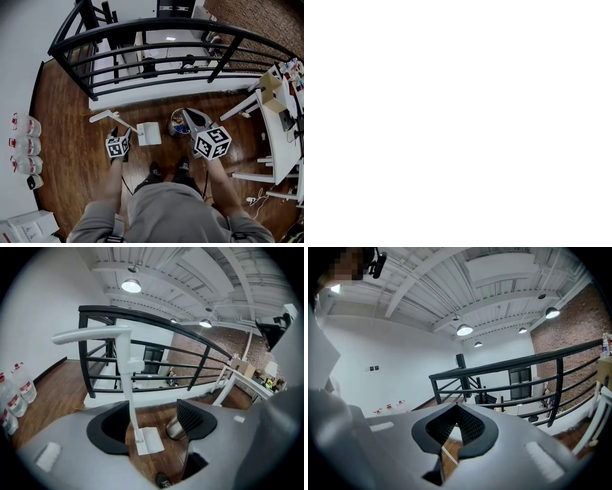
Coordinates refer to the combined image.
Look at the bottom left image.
Query: What is the distance between pixel (198, 321) and pixel (171, 395), measured point to point? Answer in m. A rough figure will do.
Result: 5.2
Query: What is the distance between pixel (208, 341) and pixel (159, 367), measured point to point? Answer in m. A rough figure will do.
Result: 6.7
Query: What is the distance between pixel (217, 390) and pixel (133, 391), measured point to point? Answer in m. A rough figure will do.
Result: 2.2
Query: Compared to pixel (195, 308), how much farther from the lens is pixel (198, 321)? Answer in m. A rough figure will do.
Result: 0.9
Query: Tell me the distance from the viewpoint to pixel (133, 391). Answer in m. A rough figure will do.
Result: 0.8
Query: Guess how far pixel (208, 341) is from the lens. Answer in m. A rough figure will do.
Result: 0.8
